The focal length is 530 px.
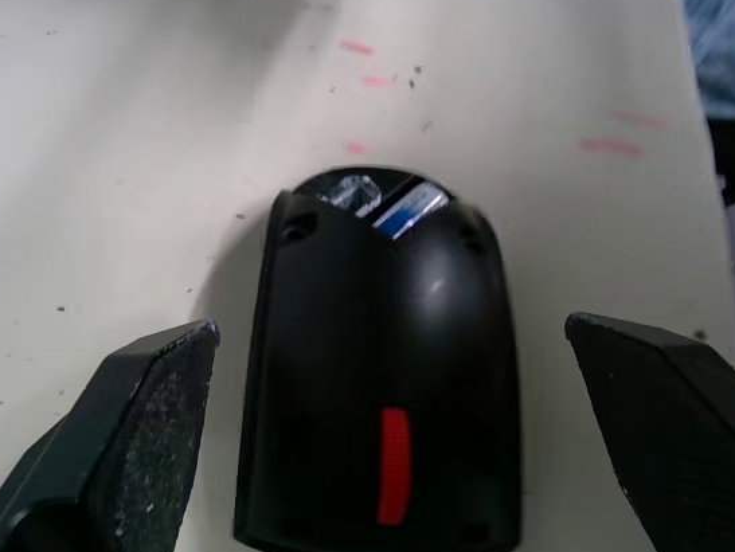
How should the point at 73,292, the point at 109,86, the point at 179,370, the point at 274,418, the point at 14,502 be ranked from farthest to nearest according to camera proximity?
the point at 109,86 > the point at 73,292 > the point at 274,418 > the point at 179,370 > the point at 14,502

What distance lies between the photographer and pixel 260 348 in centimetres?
11.5

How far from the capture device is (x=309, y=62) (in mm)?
194

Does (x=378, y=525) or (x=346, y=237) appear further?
(x=346, y=237)

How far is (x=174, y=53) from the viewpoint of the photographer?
0.19 m

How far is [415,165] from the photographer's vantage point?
17.1 centimetres

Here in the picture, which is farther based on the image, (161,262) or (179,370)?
(161,262)

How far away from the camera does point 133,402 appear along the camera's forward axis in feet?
0.21

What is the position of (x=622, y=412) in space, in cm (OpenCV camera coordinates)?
(4.1, 2.2, 8.5)

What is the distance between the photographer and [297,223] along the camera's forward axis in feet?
0.42

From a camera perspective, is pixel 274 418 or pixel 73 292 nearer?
pixel 274 418

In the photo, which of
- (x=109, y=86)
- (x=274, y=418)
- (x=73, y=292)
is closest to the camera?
(x=274, y=418)

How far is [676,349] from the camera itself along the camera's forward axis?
7.4 centimetres

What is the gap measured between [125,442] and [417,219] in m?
0.09

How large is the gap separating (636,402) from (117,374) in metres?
0.08

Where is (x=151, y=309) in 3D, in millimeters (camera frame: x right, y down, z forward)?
(-55, 9, 132)

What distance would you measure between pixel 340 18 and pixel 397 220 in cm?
12.1

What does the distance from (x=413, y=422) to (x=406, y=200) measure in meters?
0.06

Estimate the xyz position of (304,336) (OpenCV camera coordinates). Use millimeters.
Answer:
(-14, 13, 113)

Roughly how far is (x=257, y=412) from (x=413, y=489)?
0.03 metres

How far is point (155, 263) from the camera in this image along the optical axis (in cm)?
13.9

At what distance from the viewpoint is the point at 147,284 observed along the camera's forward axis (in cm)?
13.6

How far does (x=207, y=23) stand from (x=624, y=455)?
198 millimetres
